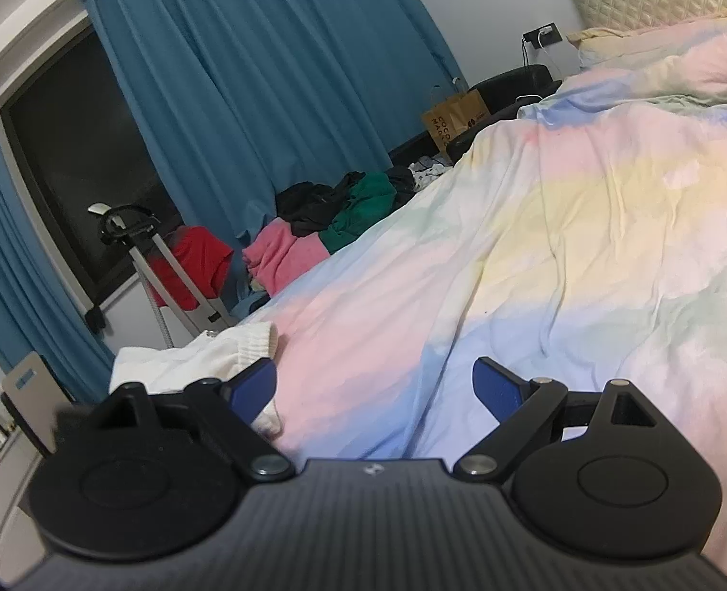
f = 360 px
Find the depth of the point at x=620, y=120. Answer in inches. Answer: 18.2
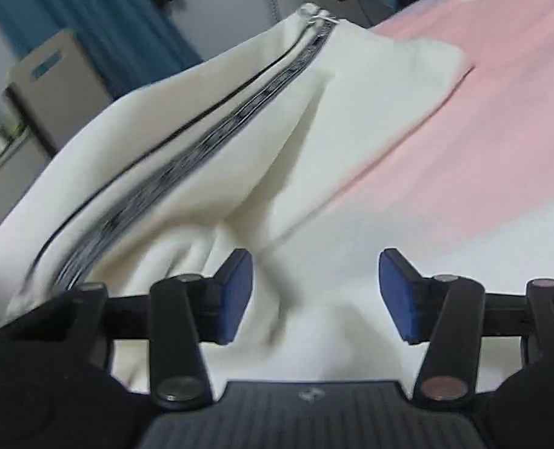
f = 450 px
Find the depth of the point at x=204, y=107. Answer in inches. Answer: 13.3
